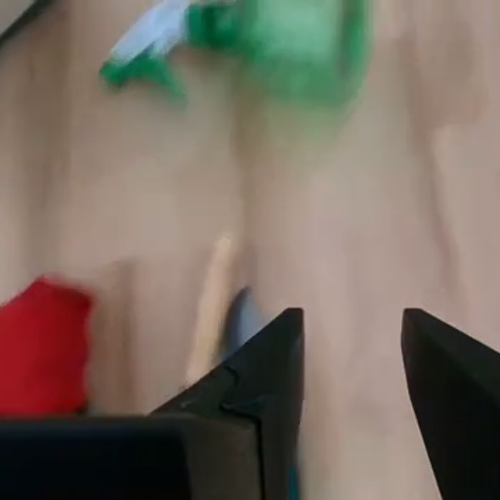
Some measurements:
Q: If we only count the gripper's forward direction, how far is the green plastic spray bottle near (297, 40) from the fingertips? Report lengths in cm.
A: 19.5 centimetres
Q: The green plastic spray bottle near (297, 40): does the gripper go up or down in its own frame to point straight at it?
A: up
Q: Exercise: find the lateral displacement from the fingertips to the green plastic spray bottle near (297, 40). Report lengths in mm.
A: 21 millimetres to the left
